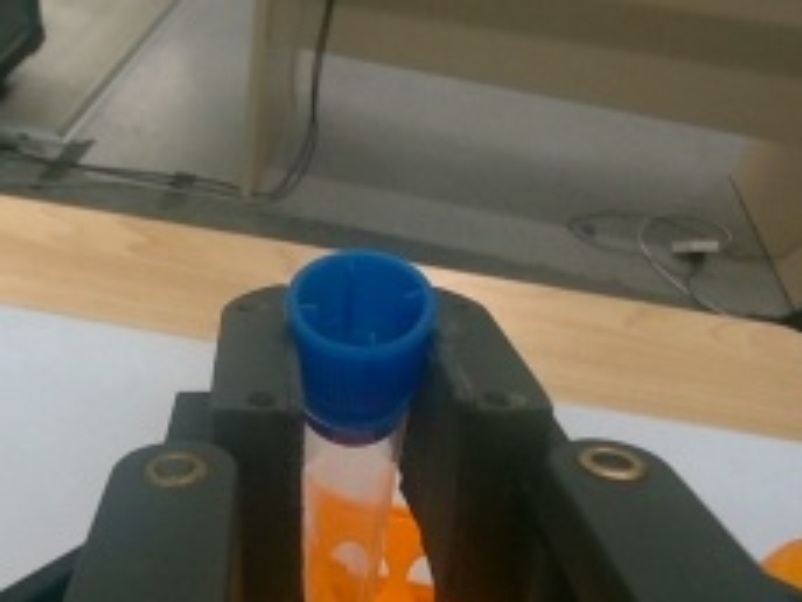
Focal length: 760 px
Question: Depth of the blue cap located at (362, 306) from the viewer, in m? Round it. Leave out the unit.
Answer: 0.10

